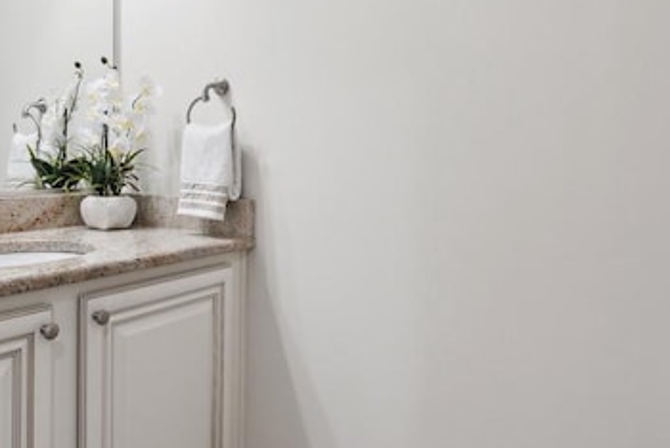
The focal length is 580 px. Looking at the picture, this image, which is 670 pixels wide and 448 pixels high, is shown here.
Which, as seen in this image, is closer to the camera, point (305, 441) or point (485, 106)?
point (485, 106)

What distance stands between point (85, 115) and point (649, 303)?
151cm

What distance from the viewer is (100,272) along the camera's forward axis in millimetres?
1134

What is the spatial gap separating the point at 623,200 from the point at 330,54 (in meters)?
0.71

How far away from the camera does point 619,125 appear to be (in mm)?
1155

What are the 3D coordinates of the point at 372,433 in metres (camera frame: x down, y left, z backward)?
(0.50, -0.08, -1.47)

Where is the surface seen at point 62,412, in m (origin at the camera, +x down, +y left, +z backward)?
(0.37, 0.54, -1.10)

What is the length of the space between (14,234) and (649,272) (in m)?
1.51

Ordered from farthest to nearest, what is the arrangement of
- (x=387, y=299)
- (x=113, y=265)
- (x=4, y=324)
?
(x=387, y=299)
(x=113, y=265)
(x=4, y=324)

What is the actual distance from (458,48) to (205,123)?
2.38 ft

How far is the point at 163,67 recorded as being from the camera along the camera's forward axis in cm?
167

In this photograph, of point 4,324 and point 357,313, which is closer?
point 4,324

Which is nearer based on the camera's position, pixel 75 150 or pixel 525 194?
pixel 525 194

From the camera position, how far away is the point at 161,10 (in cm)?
165

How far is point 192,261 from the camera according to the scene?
1405 mm

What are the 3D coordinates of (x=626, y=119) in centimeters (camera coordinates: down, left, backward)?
(-20, -53, -115)

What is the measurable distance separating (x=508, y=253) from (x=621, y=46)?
451mm

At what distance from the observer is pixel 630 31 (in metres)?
1.13

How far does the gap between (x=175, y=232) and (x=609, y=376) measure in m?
1.10

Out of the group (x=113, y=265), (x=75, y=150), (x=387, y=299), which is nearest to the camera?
(x=113, y=265)

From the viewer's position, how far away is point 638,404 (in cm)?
120

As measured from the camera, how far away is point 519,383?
1.30 meters

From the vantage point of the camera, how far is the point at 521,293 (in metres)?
1.28
